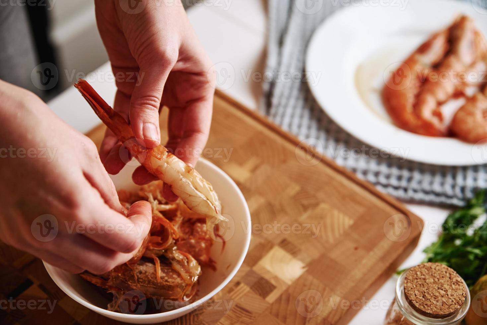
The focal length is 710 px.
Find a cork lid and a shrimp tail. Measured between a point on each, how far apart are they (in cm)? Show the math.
Cork lid: at (434, 290), depth ≈ 41.6 cm
Shrimp tail: at (105, 111), depth ≈ 44.2 cm
Difference in the image plane ≈ 22.6 cm
Depth difference = 44.2 - 41.6 = 2.6 cm
Total distance = √(difference in the image plane² + depth difference²) = √(22.6² + 2.6²) = 22.7 cm
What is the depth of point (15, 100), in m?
0.348
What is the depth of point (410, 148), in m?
0.572
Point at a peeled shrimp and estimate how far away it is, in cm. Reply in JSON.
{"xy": [159, 161], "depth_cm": 43.7}
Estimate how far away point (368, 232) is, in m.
0.499
